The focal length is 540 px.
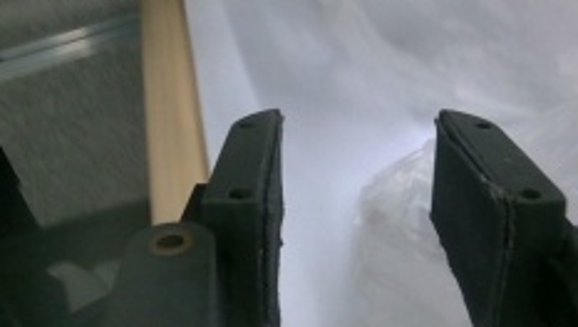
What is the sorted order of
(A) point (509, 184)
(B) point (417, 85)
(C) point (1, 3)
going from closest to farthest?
(A) point (509, 184) → (B) point (417, 85) → (C) point (1, 3)

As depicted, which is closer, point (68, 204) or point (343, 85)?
point (343, 85)

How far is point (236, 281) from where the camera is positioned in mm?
74

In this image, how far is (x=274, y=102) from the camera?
0.213m

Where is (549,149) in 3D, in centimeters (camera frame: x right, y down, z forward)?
(9.0, -0.5, 18.2)

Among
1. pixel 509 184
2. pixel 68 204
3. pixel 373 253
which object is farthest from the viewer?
pixel 68 204

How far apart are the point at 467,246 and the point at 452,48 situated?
14.6cm

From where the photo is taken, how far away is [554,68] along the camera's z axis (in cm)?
20.1

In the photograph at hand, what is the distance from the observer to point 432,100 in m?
0.203

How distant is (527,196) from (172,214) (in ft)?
0.472

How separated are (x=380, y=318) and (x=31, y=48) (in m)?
1.370

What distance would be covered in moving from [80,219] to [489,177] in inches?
15.12

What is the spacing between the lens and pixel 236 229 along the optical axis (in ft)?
0.239

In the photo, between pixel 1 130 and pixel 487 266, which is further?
pixel 1 130

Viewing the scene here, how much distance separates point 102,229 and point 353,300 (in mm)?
277

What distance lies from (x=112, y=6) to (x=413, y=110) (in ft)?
4.319

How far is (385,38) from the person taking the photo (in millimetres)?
224

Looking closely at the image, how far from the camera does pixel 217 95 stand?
0.722ft

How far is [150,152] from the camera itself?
215 mm

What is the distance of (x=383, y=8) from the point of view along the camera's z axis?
0.235m

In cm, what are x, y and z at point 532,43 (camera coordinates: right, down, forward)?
(9.8, -4.8, 20.9)

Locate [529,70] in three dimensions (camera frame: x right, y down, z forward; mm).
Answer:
(93, -36, 203)

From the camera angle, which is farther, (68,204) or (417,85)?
(68,204)
